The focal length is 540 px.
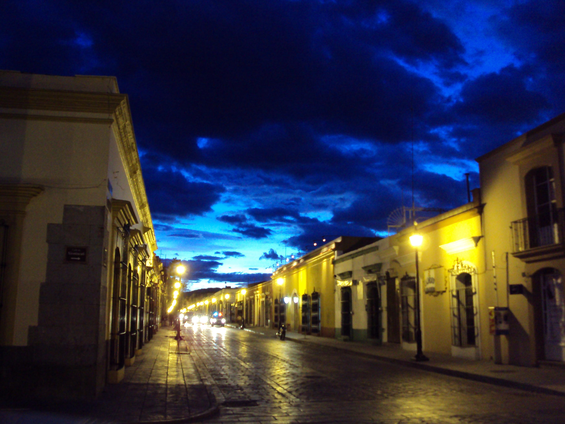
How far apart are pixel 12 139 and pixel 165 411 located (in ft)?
20.8

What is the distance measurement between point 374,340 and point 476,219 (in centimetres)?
1090

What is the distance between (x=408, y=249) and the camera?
78.3 feet

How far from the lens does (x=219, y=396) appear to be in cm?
1128

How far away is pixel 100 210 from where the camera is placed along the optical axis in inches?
433

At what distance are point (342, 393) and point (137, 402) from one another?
425 cm

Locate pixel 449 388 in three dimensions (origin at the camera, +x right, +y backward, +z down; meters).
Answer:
(3.87, -12.55, 4.09)

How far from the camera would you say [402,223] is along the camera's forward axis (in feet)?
97.3

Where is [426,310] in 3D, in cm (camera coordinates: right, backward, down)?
(588, -2214, 404)

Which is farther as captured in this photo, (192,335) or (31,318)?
(192,335)

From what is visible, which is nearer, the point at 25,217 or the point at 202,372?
the point at 25,217

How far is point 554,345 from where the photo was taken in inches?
595

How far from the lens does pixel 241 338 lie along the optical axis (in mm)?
36000

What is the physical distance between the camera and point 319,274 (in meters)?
37.7

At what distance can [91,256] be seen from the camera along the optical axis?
10867mm

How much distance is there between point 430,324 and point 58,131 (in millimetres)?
16160

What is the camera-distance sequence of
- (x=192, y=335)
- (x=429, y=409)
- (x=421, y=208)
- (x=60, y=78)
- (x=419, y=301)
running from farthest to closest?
(x=192, y=335) → (x=421, y=208) → (x=419, y=301) → (x=60, y=78) → (x=429, y=409)

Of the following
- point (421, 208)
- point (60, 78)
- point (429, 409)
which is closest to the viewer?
point (429, 409)

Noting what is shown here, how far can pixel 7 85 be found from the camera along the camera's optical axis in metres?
11.4

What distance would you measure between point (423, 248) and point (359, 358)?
5258 millimetres

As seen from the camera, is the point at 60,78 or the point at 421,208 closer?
the point at 60,78

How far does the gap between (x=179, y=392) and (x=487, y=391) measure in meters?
6.79

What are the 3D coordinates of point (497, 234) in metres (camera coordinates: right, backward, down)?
(6.87, -17.28, 0.73)
